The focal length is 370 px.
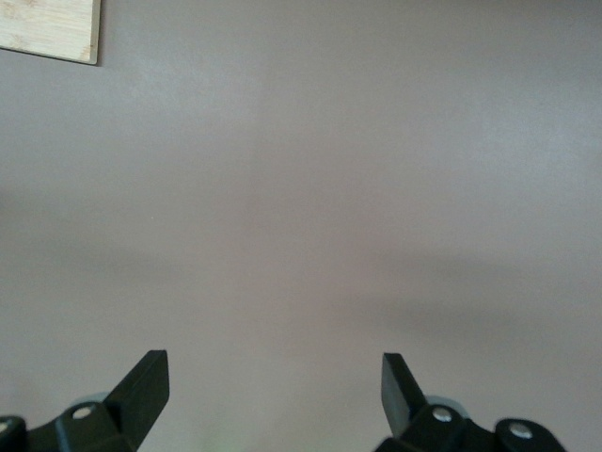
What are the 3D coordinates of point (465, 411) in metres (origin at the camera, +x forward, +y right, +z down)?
(0.595, 0.267, 0.303)

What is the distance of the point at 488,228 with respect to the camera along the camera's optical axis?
533 millimetres

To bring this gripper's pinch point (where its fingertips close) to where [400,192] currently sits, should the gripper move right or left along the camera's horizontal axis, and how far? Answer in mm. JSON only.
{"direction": "right", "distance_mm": 151}

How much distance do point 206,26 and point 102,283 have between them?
1.365ft

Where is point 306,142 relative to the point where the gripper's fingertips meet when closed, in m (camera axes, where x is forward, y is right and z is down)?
(0.354, 0.015, -0.180)

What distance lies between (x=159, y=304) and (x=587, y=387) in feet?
2.288

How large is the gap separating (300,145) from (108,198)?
0.299 metres

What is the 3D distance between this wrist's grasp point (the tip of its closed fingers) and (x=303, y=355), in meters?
0.448

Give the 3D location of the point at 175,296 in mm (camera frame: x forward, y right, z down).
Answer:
(574, -202, 108)

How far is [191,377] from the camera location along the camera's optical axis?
0.602 metres

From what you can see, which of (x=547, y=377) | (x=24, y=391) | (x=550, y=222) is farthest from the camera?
(x=24, y=391)

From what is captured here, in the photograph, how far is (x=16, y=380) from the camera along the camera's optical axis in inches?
24.22

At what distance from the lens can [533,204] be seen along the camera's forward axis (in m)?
0.524

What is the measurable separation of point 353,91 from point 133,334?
509 millimetres

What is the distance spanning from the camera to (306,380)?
1.954 ft

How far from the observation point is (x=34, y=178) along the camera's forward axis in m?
0.542

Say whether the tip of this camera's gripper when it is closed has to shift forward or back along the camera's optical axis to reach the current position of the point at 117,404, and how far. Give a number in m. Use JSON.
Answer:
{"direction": "back", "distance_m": 0.052}

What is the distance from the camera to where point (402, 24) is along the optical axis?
481mm

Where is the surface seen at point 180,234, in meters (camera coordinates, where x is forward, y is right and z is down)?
(0.552, -0.187, 0.011)

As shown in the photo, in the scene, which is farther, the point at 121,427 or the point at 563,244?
the point at 563,244

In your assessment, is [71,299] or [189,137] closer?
[189,137]

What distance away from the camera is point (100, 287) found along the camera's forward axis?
1.886ft

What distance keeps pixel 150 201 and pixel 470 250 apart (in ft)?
1.585

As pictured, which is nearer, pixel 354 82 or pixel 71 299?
pixel 354 82

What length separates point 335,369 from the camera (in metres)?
0.589

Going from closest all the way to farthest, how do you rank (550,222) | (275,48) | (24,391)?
(275,48), (550,222), (24,391)

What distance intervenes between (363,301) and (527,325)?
25.8 cm
